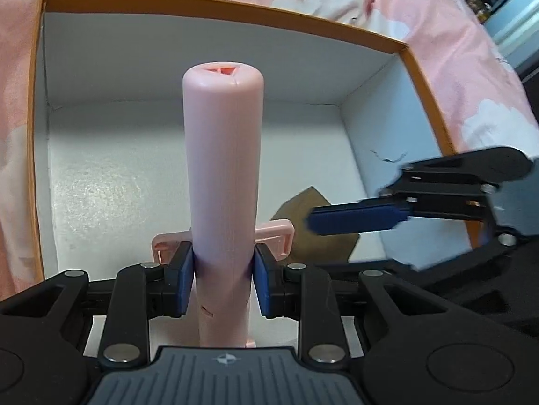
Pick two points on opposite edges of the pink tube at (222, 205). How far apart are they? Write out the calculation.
Real span ≈ 2.3 cm
Opposite edges: (190, 205), (256, 205)
Span in the image = 256 − 190 = 66 px
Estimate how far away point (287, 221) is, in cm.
17.1
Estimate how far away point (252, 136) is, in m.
0.12
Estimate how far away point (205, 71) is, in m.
0.11
